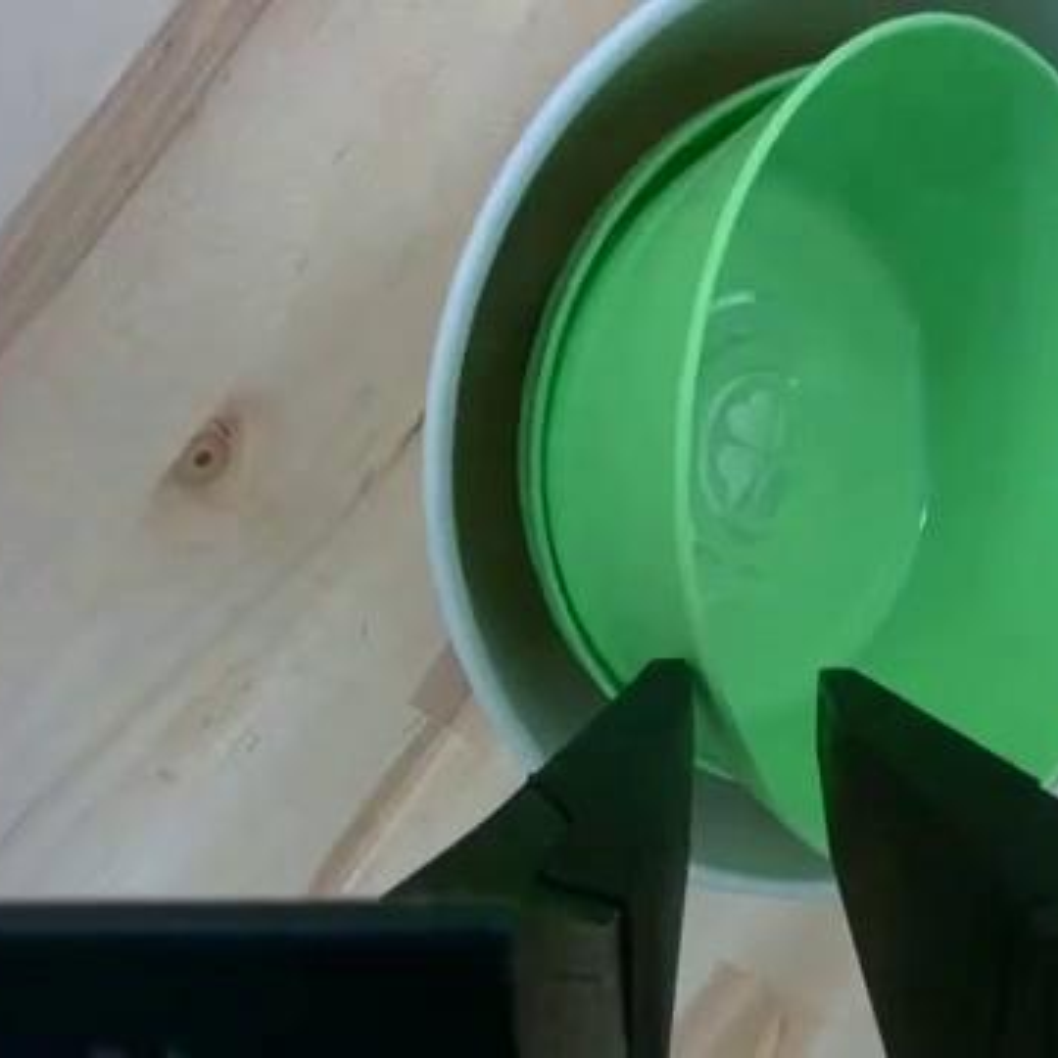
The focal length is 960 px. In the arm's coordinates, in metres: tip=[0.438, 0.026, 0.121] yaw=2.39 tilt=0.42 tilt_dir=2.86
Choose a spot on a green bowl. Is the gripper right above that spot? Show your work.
Green bowl: pixel (853, 430)
Going straight down, the gripper lands at: (537, 558)
Error right in the picture ≈ 0.047 m
Error up in the picture ≈ 0.029 m
Picture right, in the arm's axes = (cos(yaw), sin(yaw)) = (cos(2.39), sin(2.39)) = (-0.731, 0.683)
Picture up, in the arm's axes = (-sin(yaw), cos(yaw)) = (-0.683, -0.731)
Move = error right · picture right + error up · picture up = 0.047 · (-0.731, 0.683) + 0.029 · (-0.683, -0.731) = (-0.054, 0.011) m
New position = tip + move = (0.438, 0.026) + (-0.054, 0.011) = (0.384, 0.037) m
Length of the move = √((-0.054)² + 0.011²) = 0.055 m
Lined up (within 0.02 m)? 0.055 ≥ 0.02, so no
